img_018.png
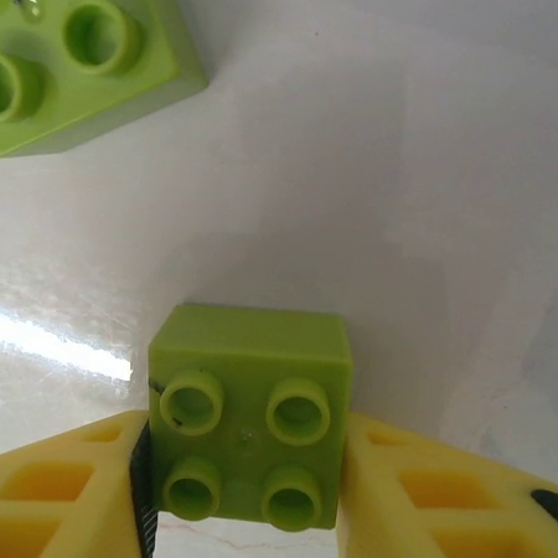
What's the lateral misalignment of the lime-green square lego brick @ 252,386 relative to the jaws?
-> 1 millimeter to the right
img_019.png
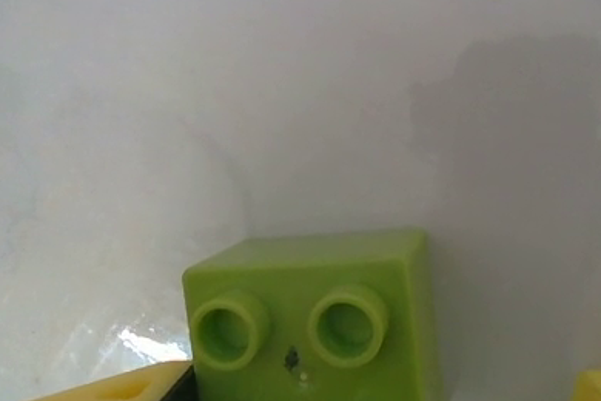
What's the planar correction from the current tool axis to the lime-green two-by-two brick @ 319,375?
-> 10 millimeters to the left / 13 millimeters up
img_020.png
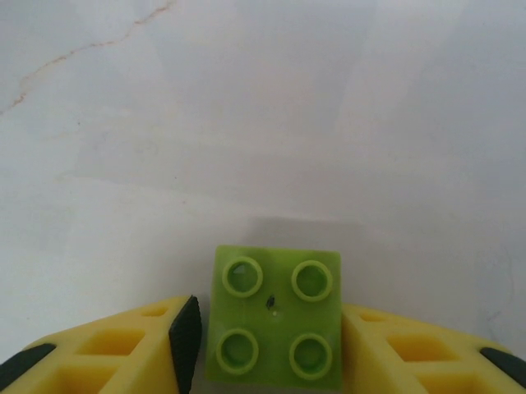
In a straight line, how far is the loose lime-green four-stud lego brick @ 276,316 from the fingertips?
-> 16 millimeters
